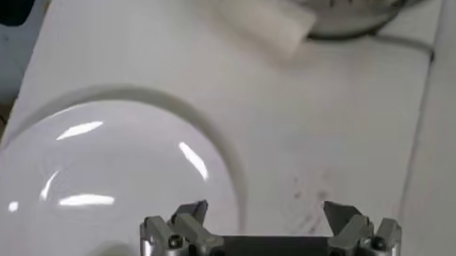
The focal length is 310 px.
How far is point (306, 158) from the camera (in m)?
0.49
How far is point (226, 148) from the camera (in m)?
0.46
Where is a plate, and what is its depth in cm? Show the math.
Location: (112, 162)
Edges: (56, 114), (110, 246)
Size in pixels = √((110 - 56)² + (246 - 114)²) = 143 px
True size ≈ 18.3 cm
Depth = focal length · true size / size in pixels = 310 · 18.3 / 143 = 39.7 cm
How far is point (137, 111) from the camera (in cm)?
40.0
